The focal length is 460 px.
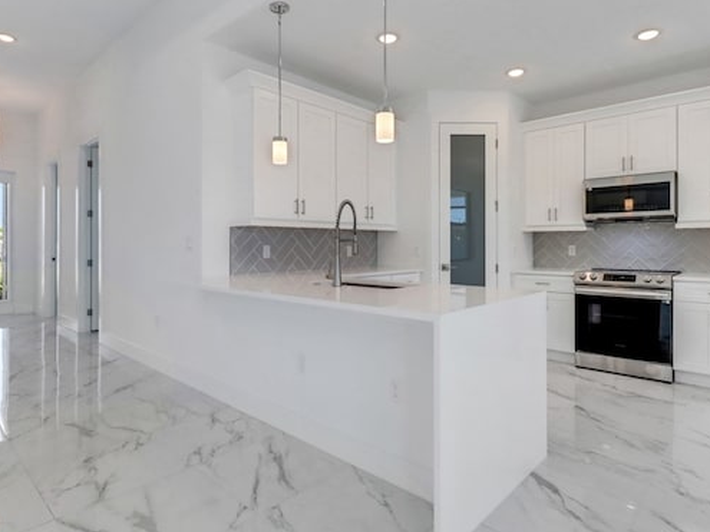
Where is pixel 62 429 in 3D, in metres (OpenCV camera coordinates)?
(-1.72, 0.96, 2.74)

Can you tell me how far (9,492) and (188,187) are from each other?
2139 millimetres

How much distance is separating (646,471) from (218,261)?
2.91 meters

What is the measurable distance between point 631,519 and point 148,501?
2.02 metres

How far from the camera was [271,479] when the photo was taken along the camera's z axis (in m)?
2.17

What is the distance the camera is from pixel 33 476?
2.19 meters

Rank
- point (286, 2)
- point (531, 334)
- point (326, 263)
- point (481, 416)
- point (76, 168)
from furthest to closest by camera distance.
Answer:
point (76, 168) → point (326, 263) → point (286, 2) → point (531, 334) → point (481, 416)

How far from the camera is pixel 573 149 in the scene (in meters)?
4.45

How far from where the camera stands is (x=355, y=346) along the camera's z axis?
2.37 metres

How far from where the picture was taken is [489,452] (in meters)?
1.90

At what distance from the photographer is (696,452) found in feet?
8.03

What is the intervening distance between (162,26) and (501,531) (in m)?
4.18

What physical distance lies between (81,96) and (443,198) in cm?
441

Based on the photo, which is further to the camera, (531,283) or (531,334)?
(531,283)

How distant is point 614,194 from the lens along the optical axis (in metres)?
4.15

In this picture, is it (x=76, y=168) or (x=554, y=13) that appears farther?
(x=76, y=168)

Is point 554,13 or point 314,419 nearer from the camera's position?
point 314,419

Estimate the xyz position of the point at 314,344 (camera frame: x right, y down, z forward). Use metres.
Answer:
(-0.23, 0.44, 2.60)

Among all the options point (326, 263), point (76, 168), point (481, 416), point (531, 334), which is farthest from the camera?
point (76, 168)

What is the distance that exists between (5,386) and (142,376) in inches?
38.1

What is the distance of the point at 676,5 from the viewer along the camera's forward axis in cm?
294

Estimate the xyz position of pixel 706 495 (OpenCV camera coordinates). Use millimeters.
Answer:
(1570, 1024, 2026)

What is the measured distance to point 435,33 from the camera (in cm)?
336
